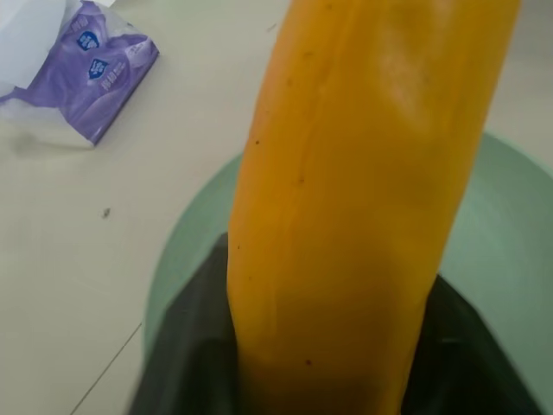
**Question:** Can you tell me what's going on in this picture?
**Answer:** A long yellow-orange object is up close between dark gripper fingers, with a round green plate behind it and a crumpled purple and white wrapper on a pale surface.

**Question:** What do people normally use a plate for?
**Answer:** Serving or holding food

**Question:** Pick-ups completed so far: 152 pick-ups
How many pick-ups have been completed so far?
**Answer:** So far, 152 pick-ups have been completed.

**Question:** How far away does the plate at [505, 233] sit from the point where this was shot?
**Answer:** 139 mm

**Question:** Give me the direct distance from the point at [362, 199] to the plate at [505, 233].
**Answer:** 108 mm

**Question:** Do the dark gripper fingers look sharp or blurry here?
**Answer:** Blurry

